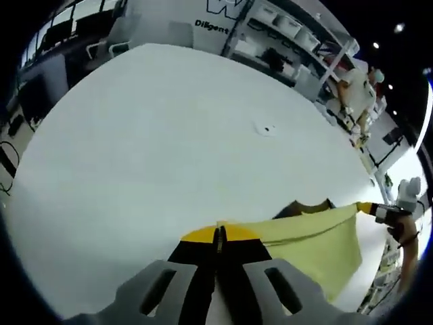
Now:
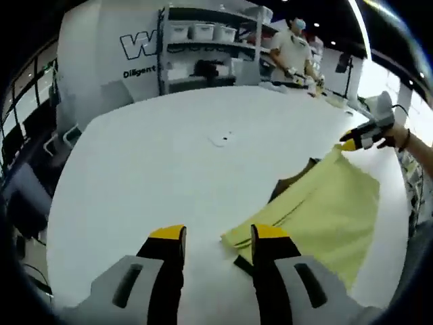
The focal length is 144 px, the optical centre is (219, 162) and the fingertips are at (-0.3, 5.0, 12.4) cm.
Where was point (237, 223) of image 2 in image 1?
[239, 220]
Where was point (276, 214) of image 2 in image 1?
[276, 234]
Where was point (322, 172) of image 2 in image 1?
[330, 220]
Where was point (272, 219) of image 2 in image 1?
[271, 236]
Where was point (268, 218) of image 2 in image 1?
[269, 233]
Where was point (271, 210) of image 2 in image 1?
[274, 227]
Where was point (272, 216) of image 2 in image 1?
[272, 233]
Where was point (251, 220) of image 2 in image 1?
[252, 224]
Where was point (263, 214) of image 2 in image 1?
[266, 226]
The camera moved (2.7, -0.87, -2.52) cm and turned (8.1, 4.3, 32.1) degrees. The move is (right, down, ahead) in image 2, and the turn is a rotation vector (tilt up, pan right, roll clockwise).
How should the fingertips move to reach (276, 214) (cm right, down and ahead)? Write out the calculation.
Same point in image 1: (276, 234)
Lens distortion: too large to triangulate
Depth by eye ≈ 16.8 cm
Right of the camera ≈ 7.4 cm
Down from the camera ≈ 6.8 cm
Offset = (right, down, depth) - fingertips = (7.4, 6.8, 16.8) - (-0.3, 5.0, 12.4) = (7.7, 1.8, 4.4) cm
Between the fingers? no
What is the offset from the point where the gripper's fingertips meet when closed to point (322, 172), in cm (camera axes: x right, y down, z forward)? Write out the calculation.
Same point in image 1: (330, 220)
Lens distortion: too large to triangulate
Depth by eye ≈ 23.8 cm
Right of the camera ≈ 20.9 cm
Down from the camera ≈ 2.0 cm
Offset = (right, down, depth) - fingertips = (20.9, 2.0, 23.8) - (-0.3, 5.0, 12.4) = (21.2, -3.0, 11.4) cm
Between the fingers? no
